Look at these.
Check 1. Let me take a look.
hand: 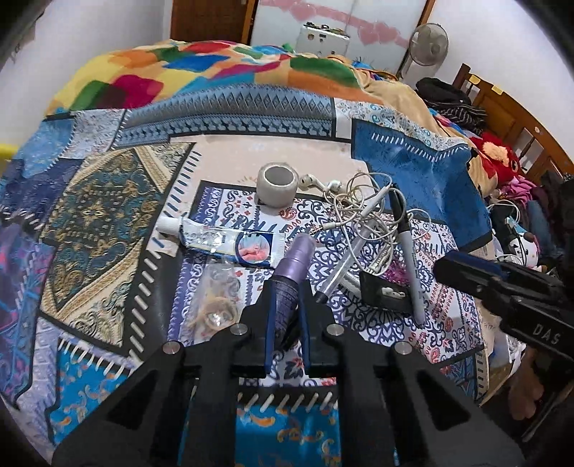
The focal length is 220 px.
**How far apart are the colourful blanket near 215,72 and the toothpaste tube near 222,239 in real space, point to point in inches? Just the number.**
16

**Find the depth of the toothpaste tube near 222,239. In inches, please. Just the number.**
6

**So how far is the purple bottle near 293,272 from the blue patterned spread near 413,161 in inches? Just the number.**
14

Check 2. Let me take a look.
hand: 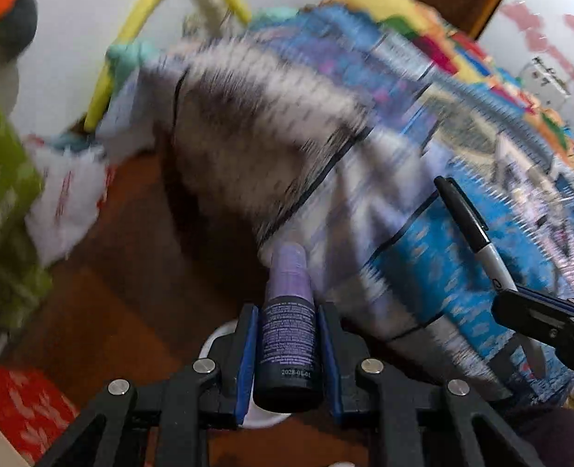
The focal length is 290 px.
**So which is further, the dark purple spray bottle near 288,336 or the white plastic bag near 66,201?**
white plastic bag

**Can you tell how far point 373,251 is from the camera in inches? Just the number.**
13

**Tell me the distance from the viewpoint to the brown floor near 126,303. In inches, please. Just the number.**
23

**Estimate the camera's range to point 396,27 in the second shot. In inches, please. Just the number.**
23

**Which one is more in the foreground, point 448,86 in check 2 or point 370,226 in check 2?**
point 370,226 in check 2

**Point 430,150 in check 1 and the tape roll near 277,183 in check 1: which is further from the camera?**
point 430,150 in check 1

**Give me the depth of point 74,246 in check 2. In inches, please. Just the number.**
24

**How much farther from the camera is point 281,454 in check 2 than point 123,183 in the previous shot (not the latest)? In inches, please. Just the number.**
13

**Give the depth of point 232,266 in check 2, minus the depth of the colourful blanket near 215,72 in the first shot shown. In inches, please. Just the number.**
14

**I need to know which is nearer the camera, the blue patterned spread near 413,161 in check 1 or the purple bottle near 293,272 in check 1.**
purple bottle

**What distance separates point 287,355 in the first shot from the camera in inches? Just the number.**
5

